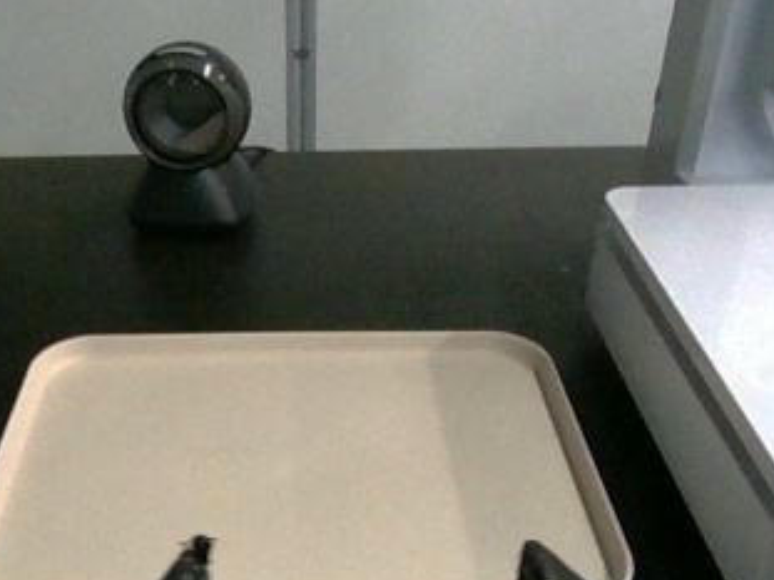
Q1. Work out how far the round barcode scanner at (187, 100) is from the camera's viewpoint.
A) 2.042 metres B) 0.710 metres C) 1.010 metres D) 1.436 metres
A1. B

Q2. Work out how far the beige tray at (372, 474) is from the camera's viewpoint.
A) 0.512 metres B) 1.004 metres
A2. A

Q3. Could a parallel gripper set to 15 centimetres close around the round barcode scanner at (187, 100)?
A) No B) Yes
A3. B

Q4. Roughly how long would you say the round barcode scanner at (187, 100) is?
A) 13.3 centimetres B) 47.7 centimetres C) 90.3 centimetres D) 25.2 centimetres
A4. A

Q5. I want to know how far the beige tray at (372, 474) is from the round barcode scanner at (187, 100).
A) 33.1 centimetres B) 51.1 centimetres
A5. A

